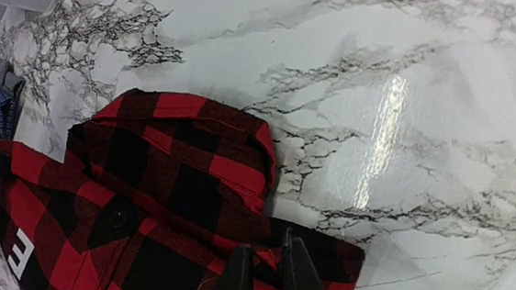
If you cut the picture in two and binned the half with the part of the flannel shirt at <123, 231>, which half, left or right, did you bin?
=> left
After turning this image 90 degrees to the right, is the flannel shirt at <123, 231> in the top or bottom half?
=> top
